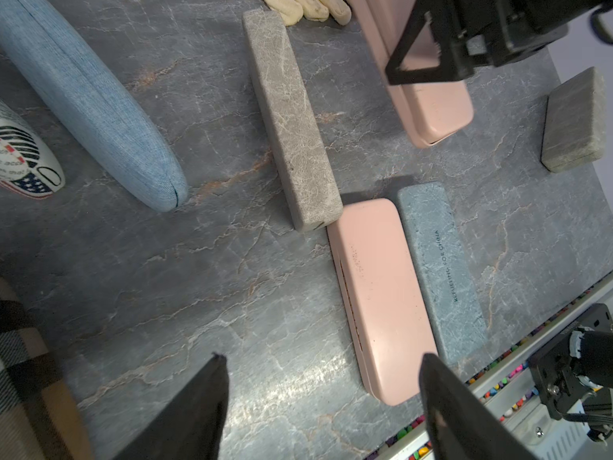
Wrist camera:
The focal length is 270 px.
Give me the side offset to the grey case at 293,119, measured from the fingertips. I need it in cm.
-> Left: 1.7 cm.
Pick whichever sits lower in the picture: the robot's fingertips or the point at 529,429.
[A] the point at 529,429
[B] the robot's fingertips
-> [A]
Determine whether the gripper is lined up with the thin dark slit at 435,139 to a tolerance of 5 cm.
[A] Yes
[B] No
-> [B]
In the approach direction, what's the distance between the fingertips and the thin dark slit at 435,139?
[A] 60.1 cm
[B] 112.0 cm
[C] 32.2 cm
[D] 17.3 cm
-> [D]
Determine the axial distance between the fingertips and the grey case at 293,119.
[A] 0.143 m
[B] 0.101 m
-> [A]
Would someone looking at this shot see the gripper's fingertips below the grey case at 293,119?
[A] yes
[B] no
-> [A]
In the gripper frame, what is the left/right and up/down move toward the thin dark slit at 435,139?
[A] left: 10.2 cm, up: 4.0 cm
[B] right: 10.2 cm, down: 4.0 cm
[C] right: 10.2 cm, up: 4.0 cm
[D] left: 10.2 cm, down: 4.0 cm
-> [C]
